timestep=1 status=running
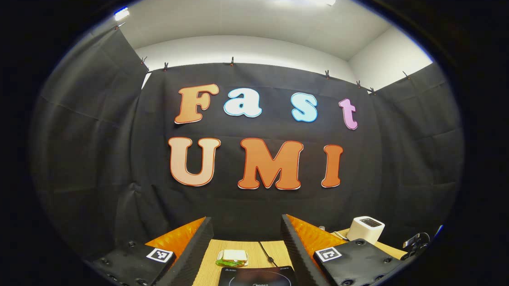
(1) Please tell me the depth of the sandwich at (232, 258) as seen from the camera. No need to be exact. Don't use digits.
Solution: Forty-two centimetres.
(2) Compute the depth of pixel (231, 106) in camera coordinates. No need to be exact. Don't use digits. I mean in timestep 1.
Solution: Eighty centimetres.
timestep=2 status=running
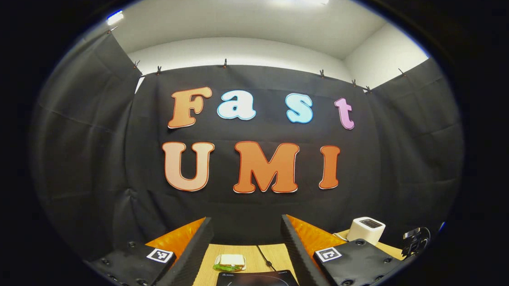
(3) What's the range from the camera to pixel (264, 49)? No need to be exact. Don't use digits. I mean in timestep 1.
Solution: One hundred forty-two centimetres.
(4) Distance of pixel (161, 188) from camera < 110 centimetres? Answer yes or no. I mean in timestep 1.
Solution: Yes.
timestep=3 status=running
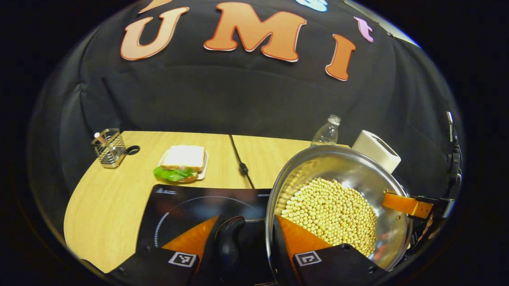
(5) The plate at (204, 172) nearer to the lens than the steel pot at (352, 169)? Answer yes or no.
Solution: No.
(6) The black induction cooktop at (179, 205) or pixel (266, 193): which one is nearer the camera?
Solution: The black induction cooktop at (179, 205).
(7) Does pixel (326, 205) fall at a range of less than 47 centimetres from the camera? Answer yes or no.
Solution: Yes.
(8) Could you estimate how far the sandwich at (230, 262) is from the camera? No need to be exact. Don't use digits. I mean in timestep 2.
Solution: Forty-one centimetres.
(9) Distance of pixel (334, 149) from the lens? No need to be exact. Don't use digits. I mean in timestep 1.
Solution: Eighty-two centimetres.
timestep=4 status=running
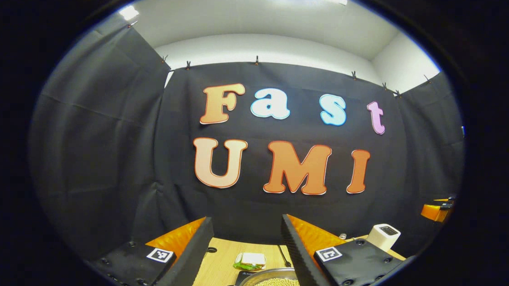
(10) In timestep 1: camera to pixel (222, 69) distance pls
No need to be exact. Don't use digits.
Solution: Eighty-six centimetres.
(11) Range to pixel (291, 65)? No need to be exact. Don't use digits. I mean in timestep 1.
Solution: One hundred forty-two centimetres.
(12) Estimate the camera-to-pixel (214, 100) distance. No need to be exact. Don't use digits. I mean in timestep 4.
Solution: Seventy-eight centimetres.
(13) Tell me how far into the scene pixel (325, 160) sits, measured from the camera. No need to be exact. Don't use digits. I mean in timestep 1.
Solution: Eighty centimetres.
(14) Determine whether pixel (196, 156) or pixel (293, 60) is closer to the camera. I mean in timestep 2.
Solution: Pixel (196, 156).
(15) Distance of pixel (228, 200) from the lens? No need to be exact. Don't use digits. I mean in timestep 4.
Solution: Seventy-three centimetres.
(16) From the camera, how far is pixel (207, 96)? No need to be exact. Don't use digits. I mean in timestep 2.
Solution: Eighty centimetres.
